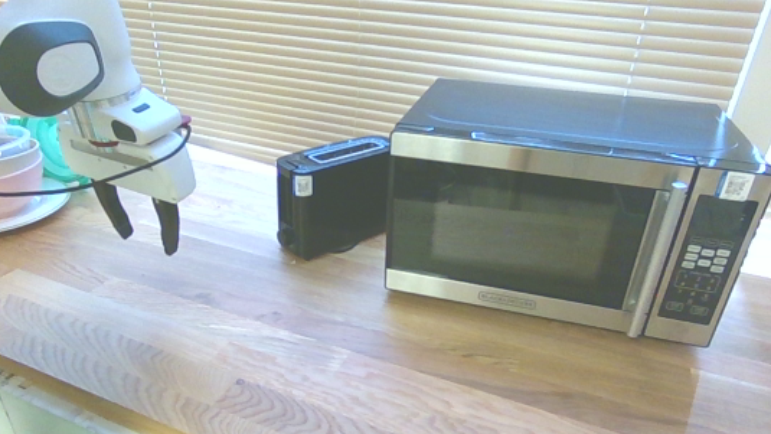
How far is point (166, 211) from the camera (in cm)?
70.7
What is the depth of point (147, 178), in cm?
67.1
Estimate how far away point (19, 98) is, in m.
0.519
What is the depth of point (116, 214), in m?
0.765
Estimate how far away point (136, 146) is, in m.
0.635
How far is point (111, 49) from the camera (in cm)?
59.8
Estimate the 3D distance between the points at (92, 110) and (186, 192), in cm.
13.1
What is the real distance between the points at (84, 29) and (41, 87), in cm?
7.5
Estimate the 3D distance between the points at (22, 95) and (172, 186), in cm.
17.7
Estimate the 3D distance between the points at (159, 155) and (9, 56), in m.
0.169
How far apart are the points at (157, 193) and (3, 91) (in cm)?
19.8
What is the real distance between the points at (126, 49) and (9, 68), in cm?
13.8
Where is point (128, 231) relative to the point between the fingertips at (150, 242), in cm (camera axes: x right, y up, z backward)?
-3.5, 1.6, -1.4
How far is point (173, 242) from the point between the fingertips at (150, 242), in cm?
5.2
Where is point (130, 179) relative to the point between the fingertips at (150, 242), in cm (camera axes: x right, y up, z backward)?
0.8, 7.5, 8.9
